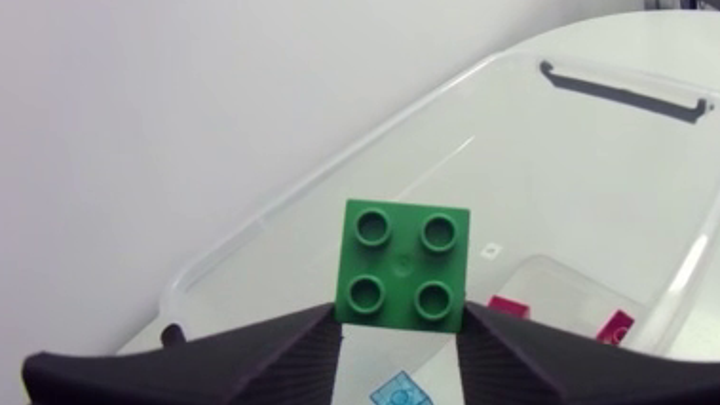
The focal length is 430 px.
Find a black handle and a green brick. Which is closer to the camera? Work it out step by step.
Black handle: pixel (654, 105), depth ≈ 22.2 cm
Green brick: pixel (409, 265), depth ≈ 10.3 cm
Compare the depths: 10.3 < 22.2
Answer: green brick
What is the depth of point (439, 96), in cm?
26.5
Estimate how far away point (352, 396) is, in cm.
28.3
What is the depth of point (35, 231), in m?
0.34
